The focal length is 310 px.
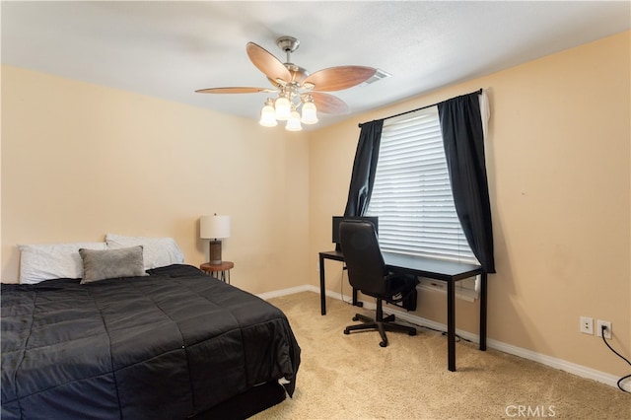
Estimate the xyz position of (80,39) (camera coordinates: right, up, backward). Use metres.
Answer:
(-1.66, 1.20, -2.16)

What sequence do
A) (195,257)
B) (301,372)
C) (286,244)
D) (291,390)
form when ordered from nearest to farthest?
(291,390), (301,372), (195,257), (286,244)

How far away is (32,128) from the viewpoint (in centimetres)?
266

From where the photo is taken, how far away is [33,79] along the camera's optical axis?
105 inches

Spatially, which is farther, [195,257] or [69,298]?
[195,257]

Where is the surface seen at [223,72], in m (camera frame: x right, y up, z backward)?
(-0.79, 1.18, -2.63)

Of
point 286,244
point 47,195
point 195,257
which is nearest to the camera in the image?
point 47,195

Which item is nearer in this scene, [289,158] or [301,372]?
[301,372]

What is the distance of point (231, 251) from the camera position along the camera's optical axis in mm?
3850

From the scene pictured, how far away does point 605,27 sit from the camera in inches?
78.0

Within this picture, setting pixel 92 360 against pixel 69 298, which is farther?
pixel 69 298

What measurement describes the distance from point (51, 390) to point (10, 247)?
6.78 feet

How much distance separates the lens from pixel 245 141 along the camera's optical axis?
13.1 feet

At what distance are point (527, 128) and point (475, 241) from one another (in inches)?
39.4

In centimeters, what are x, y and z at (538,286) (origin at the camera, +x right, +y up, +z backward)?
(177, -61, -242)

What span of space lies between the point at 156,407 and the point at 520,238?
275 centimetres

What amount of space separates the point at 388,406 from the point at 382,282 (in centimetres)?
101

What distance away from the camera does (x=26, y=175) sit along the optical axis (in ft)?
8.62

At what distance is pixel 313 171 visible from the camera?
455 cm

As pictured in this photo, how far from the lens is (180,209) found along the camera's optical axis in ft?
11.4

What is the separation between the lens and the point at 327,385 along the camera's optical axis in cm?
212

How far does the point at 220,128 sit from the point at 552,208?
3.46 meters

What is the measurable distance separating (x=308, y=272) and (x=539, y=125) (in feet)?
10.8
